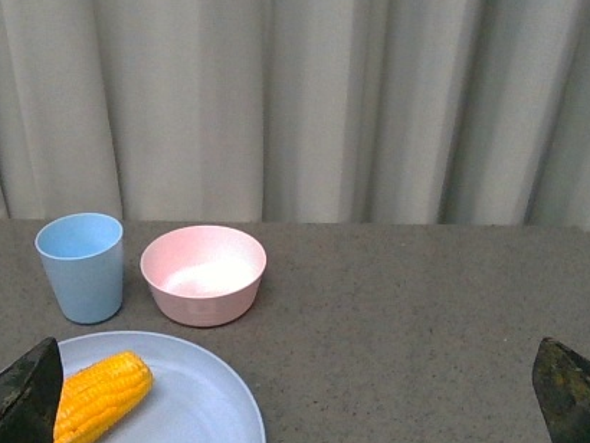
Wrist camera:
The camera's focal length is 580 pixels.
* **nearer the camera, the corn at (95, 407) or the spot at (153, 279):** the corn at (95, 407)
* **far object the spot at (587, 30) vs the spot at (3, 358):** the spot at (587, 30)
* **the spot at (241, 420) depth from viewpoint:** 41.4 cm
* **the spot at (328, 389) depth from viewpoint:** 46.9 cm
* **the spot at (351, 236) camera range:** 68.3 cm
